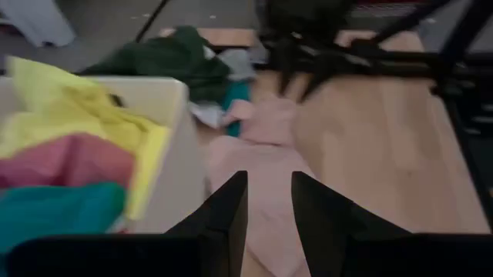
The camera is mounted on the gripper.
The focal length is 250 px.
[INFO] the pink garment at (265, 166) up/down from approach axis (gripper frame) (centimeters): down: 14.8
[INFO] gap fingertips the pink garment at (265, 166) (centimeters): 35.7
